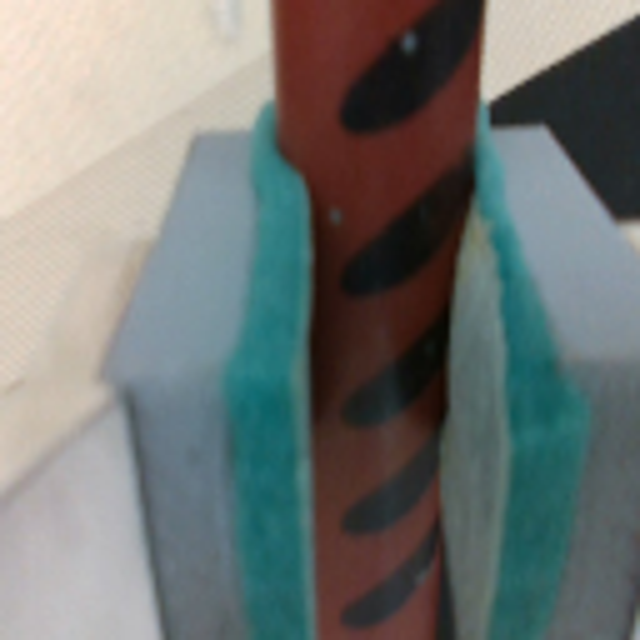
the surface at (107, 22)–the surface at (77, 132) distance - 0.03 metres
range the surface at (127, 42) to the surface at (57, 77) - 0.03 metres
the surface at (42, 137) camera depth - 0.25 metres
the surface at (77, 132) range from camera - 0.24 metres
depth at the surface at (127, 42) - 0.24 metres
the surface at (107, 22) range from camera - 0.24 metres
